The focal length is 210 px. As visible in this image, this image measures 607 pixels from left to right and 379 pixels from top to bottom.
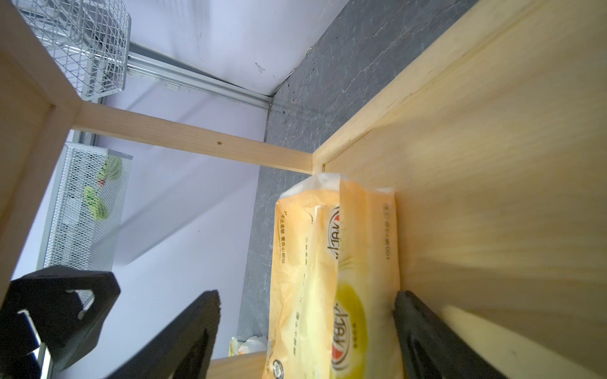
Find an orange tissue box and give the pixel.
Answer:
(328, 262)

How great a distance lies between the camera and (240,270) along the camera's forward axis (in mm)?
596

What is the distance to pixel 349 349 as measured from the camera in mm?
81

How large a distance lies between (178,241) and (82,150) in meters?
0.274

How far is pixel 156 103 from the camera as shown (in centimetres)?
52.5

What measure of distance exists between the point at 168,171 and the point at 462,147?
23.86 inches

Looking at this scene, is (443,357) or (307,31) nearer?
(443,357)

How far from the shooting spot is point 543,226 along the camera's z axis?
68 mm

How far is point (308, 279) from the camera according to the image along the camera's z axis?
0.120 meters

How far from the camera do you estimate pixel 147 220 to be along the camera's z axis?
52.4cm

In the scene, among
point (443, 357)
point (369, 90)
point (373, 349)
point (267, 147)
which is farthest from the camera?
point (267, 147)

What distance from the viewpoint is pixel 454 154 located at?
0.314 ft

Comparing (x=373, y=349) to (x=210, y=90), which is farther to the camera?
(x=210, y=90)

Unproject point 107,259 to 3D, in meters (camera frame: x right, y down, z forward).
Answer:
(-0.418, 0.147, 0.452)

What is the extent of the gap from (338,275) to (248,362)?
124 mm

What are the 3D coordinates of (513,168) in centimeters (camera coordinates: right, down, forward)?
(7.5, -0.6, 7.6)

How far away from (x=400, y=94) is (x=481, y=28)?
44 mm

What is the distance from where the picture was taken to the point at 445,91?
0.341 feet
